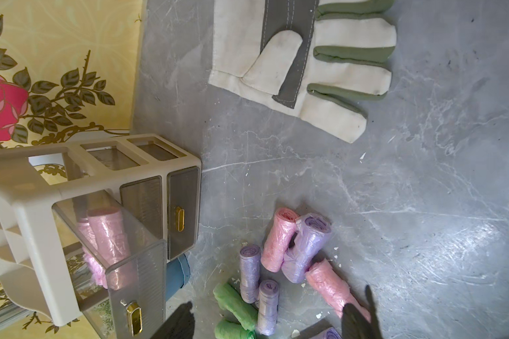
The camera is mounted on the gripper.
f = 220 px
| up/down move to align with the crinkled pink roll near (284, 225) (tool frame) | down 10.0 cm |
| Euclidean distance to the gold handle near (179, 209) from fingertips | 36.1 cm |
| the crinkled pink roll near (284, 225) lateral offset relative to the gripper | right 3.1 cm |
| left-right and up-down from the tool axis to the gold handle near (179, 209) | left 15.9 cm, down 13.2 cm |
